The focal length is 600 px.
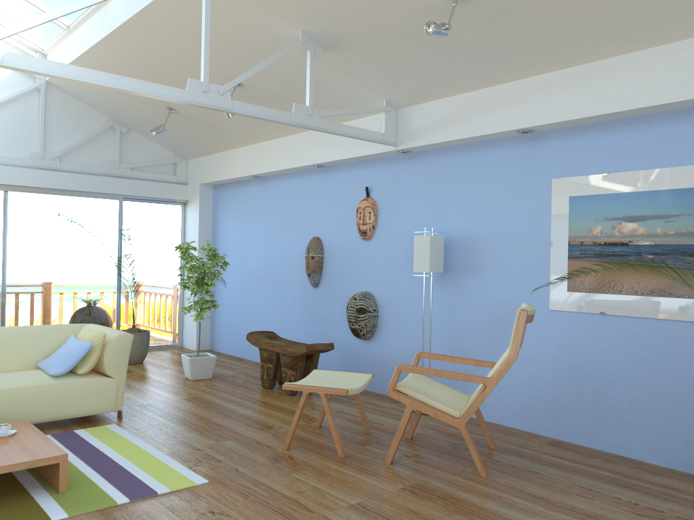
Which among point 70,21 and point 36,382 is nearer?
point 36,382

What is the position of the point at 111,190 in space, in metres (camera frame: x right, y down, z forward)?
(-2.92, -0.86, 7.46)

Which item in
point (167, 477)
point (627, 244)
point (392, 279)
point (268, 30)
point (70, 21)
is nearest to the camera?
point (167, 477)

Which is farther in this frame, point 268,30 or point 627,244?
point 268,30

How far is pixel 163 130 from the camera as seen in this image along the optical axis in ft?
21.8

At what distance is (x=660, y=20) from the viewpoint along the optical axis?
134 inches

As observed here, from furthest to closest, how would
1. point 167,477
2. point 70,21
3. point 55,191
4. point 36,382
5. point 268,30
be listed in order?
point 55,191
point 70,21
point 268,30
point 36,382
point 167,477

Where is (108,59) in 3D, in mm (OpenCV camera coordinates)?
(-2368, -1991, 5974)

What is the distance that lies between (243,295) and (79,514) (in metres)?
4.64

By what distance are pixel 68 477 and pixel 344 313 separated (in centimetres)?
316

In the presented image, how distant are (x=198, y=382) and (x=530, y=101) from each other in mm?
3985

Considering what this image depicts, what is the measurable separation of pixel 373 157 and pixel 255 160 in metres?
1.83

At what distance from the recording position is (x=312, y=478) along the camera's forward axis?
3.39 metres

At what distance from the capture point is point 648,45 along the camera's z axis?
3601 mm

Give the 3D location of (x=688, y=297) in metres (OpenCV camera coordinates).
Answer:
(2.05, 0.23, 3.62)

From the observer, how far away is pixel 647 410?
3.79m

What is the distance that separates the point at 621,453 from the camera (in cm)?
391

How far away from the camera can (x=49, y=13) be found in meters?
3.35

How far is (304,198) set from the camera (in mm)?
6515

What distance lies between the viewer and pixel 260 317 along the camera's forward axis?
7.13 metres

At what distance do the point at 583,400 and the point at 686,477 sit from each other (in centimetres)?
76

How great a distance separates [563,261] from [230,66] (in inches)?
130

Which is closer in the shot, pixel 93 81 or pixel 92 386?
pixel 93 81
